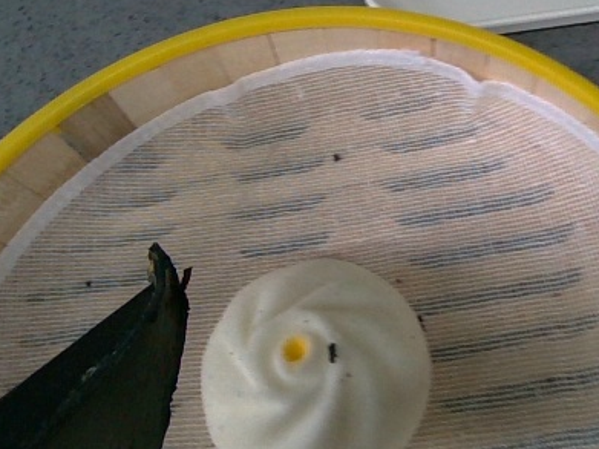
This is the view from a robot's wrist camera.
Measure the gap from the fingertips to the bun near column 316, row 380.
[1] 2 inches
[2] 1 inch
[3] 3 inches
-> [1]
